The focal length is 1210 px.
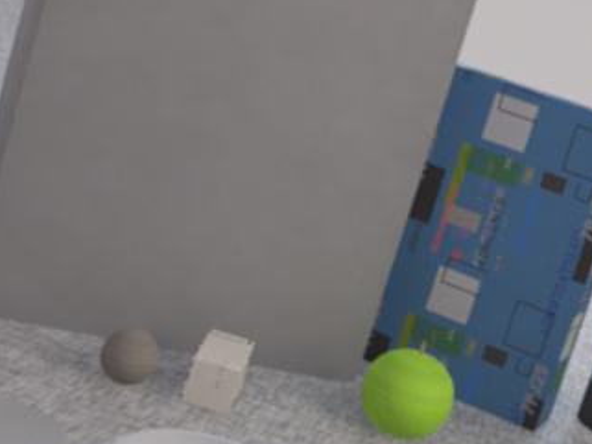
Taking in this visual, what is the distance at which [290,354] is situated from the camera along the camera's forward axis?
986 mm

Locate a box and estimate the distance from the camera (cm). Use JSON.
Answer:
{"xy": [216, 371], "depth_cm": 86.0}

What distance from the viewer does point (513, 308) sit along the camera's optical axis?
1013 mm

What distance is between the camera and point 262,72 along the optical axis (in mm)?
918

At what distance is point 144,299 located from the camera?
37.29 inches

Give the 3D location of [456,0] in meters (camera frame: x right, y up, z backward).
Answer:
(0.125, 0.173, -0.934)

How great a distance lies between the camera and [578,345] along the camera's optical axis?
4.435 ft

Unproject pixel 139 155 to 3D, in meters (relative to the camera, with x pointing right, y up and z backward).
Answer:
(-0.115, 0.050, -0.916)

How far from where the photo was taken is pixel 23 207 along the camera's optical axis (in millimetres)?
908

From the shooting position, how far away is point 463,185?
3.361ft

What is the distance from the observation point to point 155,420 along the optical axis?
2.700 feet
